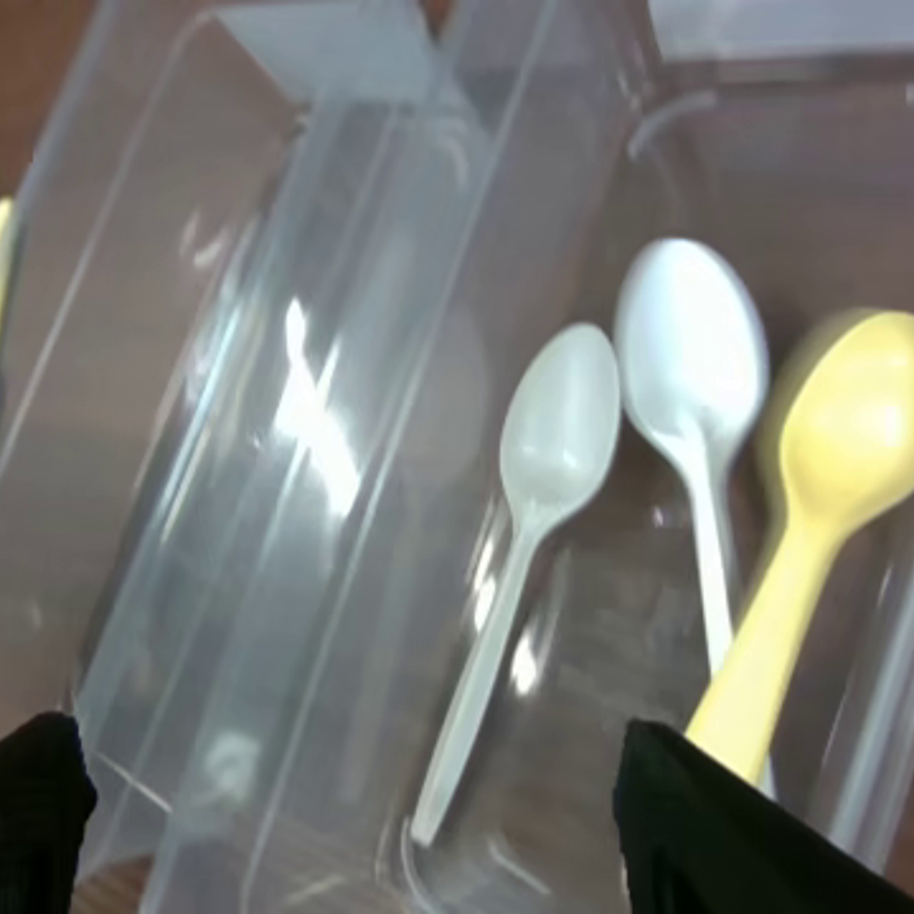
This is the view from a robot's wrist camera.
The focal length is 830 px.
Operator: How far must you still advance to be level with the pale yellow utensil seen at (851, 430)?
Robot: 11.1 cm
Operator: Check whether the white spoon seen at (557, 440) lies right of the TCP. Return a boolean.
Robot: True
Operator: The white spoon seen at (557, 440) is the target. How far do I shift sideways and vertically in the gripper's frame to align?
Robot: 6.3 cm right; 3.1 cm down
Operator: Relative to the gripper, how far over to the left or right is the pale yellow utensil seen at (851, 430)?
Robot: 12.0 cm right
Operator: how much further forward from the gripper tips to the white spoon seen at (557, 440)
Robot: 16.3 cm
